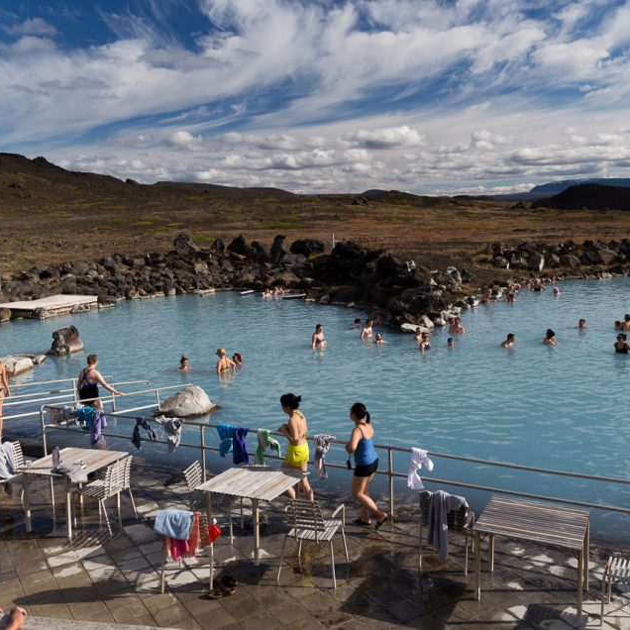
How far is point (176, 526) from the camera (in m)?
5.965
